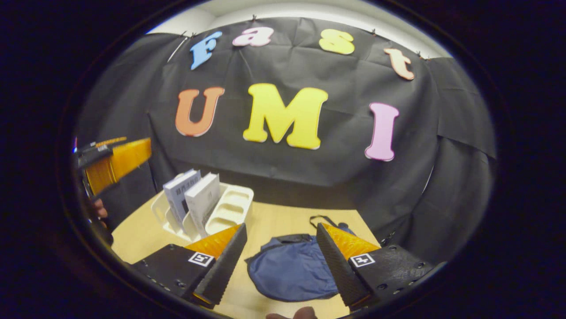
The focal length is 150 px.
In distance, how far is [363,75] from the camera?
1.532 ft

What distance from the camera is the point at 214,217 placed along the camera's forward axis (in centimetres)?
39.4

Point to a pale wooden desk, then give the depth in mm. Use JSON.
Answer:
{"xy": [283, 217], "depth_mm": 663}

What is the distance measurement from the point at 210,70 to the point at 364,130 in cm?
89.5

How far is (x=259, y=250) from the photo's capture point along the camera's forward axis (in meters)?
0.45

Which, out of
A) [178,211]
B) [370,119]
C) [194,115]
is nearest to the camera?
[178,211]

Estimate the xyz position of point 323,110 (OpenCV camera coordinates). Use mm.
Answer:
(187, -308, 562)

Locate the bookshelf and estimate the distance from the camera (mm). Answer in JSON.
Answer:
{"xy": [230, 208], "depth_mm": 444}

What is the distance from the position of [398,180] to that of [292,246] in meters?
0.67

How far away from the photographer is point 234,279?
12.03 inches

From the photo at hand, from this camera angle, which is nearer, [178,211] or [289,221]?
[178,211]

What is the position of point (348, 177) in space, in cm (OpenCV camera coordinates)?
(32.5, 2.5, 63.7)

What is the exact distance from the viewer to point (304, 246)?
1.476 ft

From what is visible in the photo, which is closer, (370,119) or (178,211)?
(178,211)

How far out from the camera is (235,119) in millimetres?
639

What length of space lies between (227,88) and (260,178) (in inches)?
21.78

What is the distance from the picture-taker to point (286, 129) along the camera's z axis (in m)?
0.62

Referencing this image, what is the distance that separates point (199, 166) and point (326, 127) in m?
0.68

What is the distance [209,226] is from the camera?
0.38 m
